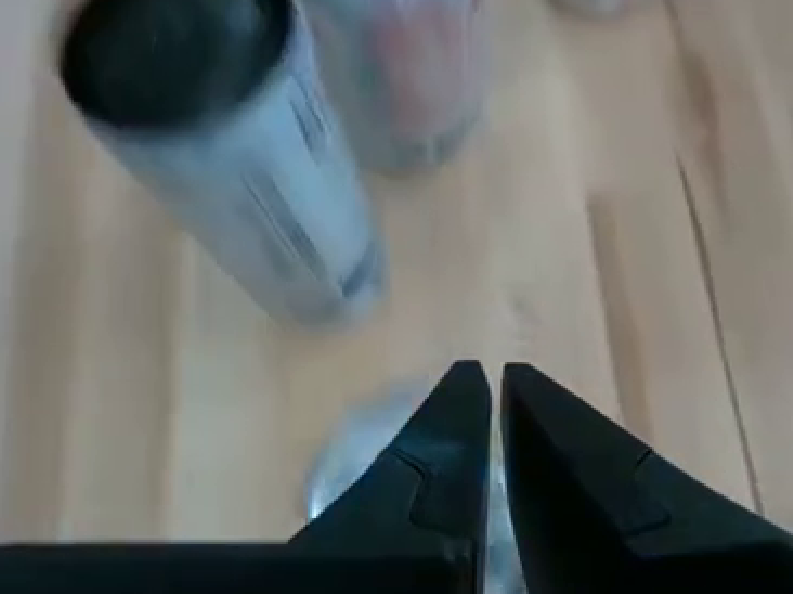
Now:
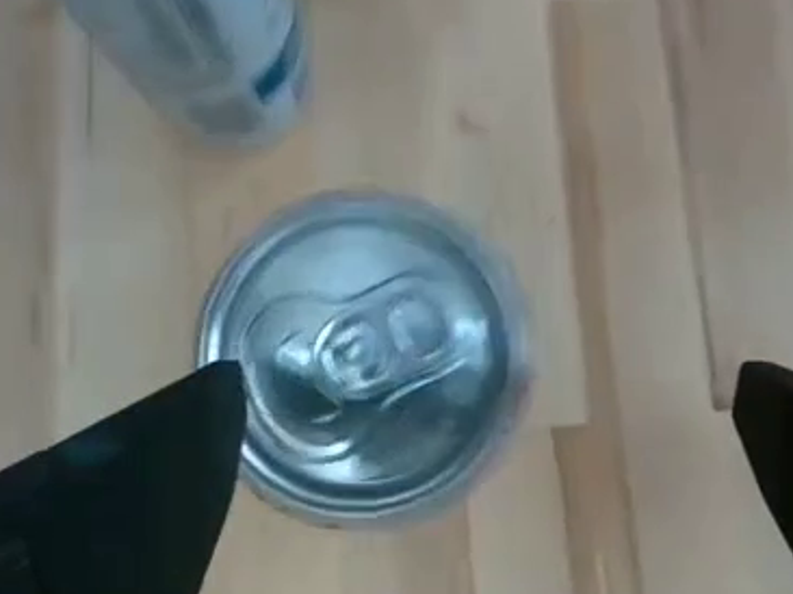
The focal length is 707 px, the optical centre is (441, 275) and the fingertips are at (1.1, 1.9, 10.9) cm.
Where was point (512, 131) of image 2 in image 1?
[560, 310]
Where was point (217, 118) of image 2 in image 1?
[310, 313]
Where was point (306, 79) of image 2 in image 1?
[383, 276]
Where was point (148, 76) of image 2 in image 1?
[258, 286]
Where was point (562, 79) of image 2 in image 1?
[602, 261]
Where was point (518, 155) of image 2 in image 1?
[568, 330]
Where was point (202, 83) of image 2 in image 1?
[300, 289]
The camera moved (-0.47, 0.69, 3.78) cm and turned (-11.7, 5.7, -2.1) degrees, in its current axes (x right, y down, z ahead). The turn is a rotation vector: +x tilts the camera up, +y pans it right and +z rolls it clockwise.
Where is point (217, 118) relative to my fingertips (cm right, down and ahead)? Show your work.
In image 1: (310, 313)
Lens distortion: small
Corrected for the turn = (310, 313) rotated by (11.7, -5.7, 2.1) degrees = (235, 160)
Parallax in y = 160 - 118 = 42 px
Pixels from centre = 160 - 275 = -115 px
Depth = (focal length * move down - pixels from centre * move ahead) / parallax = (707 * 0.69 - (-115) * 3.78) / 42 = (487.83 - (-434.7)) / 42 = 922.53 / 42 = 22.0 cm
Right of the camera = (x - centre x) * depth / focal length = (217 - 441) * 22.0 / 707 = -7.0 cm
Down from the camera = (y - centre y) * depth / focal length = (118 - 275) * 22.0 / 707 = -4.9 cm
From the fingertips = (right, down, depth) - fingertips = (-7.0, -4.9, 22.0) - (1.1, 1.9, 10.9) = (-8.1, -6.8, 11.1) cm
Between the fingers? no
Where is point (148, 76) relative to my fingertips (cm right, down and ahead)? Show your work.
In image 1: (258, 286)
Lens distortion: small
Corrected for the turn = (258, 286) rotated by (11.7, -5.7, 2.1) degrees = (179, 129)
Parallax in y = 129 - 76 = 53 px
Pixels from centre = 129 - 275 = -146 px
Depth = (focal length * move down - pixels from centre * move ahead) / parallax = (707 * 0.69 - (-146) * 3.78) / 53 = (487.83 - (-551.88)) / 53 = 1039.71 / 53 = 19.6 cm
Right of the camera = (x - centre x) * depth / focal length = (148 - 441) * 19.6 / 707 = -8.1 cm
Down from the camera = (y - centre y) * depth / focal length = (76 - 275) * 19.6 / 707 = -5.5 cm
From the fingertips = (right, down, depth) - fingertips = (-8.1, -5.5, 19.6) - (1.1, 1.9, 10.9) = (-9.2, -7.4, 8.7) cm
Between the fingers? no
